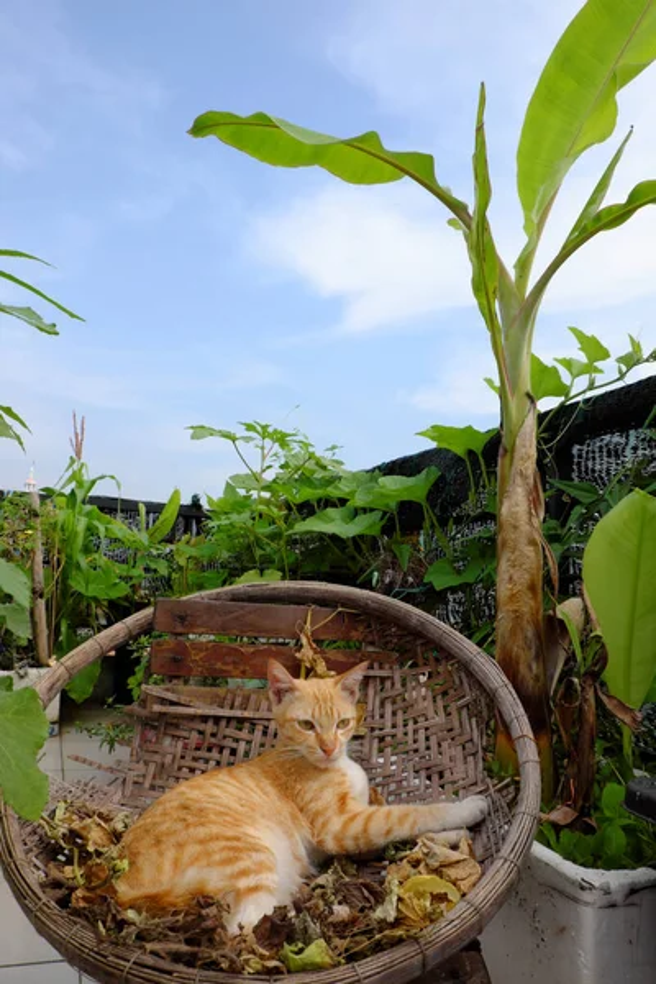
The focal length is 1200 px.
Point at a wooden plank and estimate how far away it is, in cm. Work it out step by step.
Location: (243, 658)
Edge pixels: (151, 658), (394, 658)
Span in the image = 394 − 151 = 243 px
True span ≈ 37.5 cm
Distance = focal length × true span / span in the image = 1200 × 37.5 / 243 = 185.2 cm
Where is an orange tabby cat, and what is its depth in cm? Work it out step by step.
Location: (274, 812)
Edge pixels: (117, 891), (481, 796)
Span in the image = √((481 − 117)² + (891 − 796)²) = 376 px
True span ≈ 48.8 cm
Distance = focal length × true span / span in the image = 1200 × 48.8 / 376 = 155.7 cm
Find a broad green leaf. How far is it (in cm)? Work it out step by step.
Location: (327, 154)
Edge pixels: (195, 122), (464, 204)
Span in the image = √((464 − 195)² + (204 − 122)²) = 281 px
True span ≈ 43.9 cm
Distance = focal length × true span / span in the image = 1200 × 43.9 / 281 = 187.5 cm
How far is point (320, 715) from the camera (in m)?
1.66
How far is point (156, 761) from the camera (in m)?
1.77
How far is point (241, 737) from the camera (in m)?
1.80
